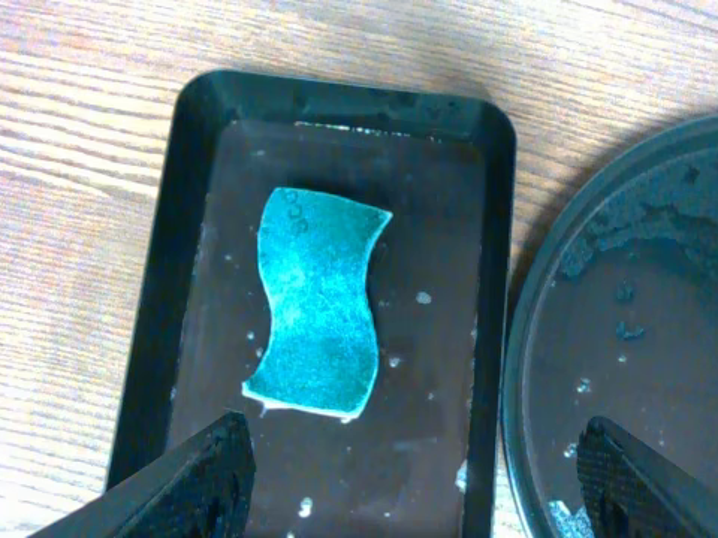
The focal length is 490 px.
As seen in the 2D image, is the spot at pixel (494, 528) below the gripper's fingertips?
Yes.
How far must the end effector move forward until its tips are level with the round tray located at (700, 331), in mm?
Approx. 179mm.
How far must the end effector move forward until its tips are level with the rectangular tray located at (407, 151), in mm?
Approx. 235mm.
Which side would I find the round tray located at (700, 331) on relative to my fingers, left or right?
Right.
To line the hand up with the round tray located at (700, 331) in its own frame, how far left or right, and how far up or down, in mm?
174mm right; 92mm down.
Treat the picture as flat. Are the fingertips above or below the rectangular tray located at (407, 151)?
Below.
